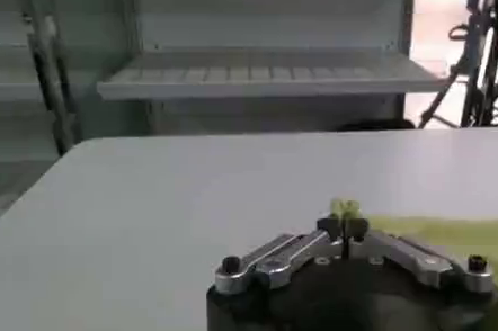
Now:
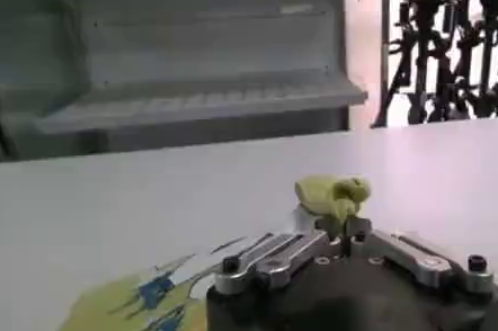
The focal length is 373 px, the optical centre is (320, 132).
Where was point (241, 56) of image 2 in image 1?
[300, 29]
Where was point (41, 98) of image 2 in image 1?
[98, 58]
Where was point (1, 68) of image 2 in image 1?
[68, 22]
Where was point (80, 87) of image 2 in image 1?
[132, 49]
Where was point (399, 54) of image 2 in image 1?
[463, 41]
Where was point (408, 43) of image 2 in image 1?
[481, 30]
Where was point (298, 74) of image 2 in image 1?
[360, 53]
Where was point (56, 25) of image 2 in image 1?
out of view
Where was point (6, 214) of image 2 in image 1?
[167, 205]
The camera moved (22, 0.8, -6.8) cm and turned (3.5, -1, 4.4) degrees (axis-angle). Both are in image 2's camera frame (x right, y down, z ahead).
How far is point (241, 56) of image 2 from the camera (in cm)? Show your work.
Same point in image 1: (300, 29)
Lens distortion: small
With the camera's turn undone = (300, 29) rotated by (-3.5, 1, -4.4) degrees = (300, 55)
Disparity in x = 300 − 241 = 59 px
Pixels from centre = 300 − 320 = -20 px
Depth = (focal length × move right − pixels from centre × move ahead) ÷ disparity = (373 × 22 − (-20) × (-6.8)) ÷ 59 = (8206 − 136) ÷ 59 = 8070 ÷ 59 = 136.8 cm
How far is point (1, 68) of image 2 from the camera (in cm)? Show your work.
Same point in image 1: (68, 22)
Lens distortion: small
With the camera's turn undone = (68, 22) rotated by (-3.5, 1, -4.4) degrees = (74, 66)
Disparity in x = 74 − 1 = 73 px
Pixels from centre = 74 − 320 = -246 px
Depth = (focal length × move right − pixels from centre × move ahead) ÷ disparity = (373 × 22 − (-246) × (-6.8)) ÷ 73 = (8206 − 1672.8) ÷ 73 = 6533.2 ÷ 73 = 89.5 cm
